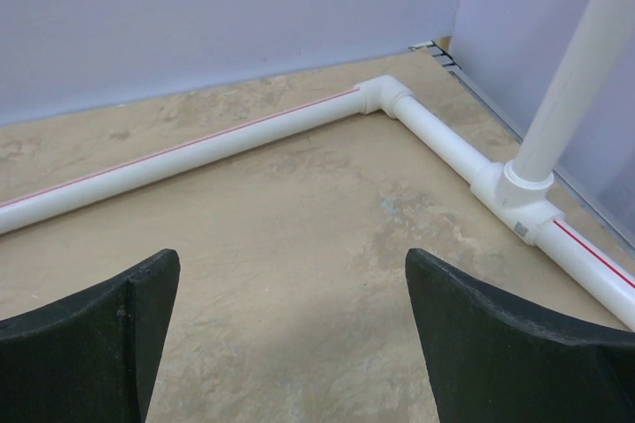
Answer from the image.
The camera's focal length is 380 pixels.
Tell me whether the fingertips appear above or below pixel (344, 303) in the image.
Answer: Above
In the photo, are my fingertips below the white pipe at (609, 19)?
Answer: Yes
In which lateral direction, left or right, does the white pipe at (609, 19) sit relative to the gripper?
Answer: Right
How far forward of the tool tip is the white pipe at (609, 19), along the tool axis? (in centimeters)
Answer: 11.9 centimetres
